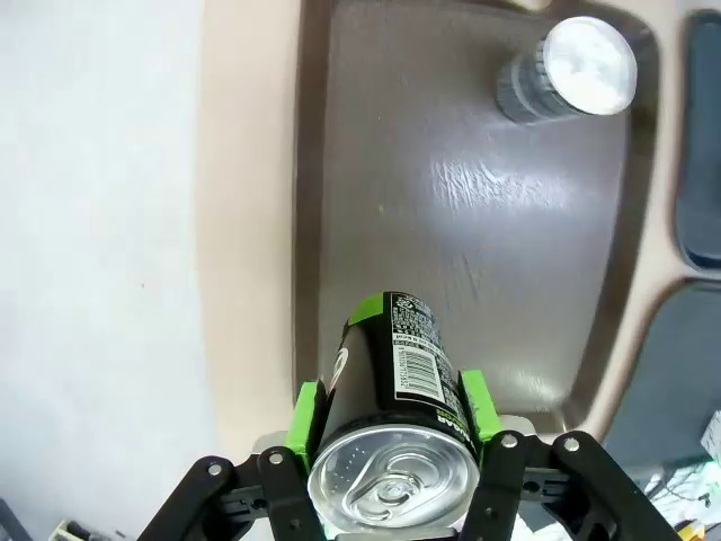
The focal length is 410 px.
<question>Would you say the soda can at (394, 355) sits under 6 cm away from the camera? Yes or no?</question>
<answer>no</answer>
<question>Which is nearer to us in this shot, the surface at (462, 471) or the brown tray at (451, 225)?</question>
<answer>That's the surface at (462, 471).</answer>
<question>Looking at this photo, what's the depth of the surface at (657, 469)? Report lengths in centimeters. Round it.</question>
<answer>Its depth is about 39 cm.</answer>
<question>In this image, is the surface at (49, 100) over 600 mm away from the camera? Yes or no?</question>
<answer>no</answer>
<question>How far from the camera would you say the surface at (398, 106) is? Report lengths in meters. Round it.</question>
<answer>I'd estimate 0.29 m.</answer>
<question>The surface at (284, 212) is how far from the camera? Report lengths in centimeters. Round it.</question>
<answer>It's about 32 cm away.</answer>
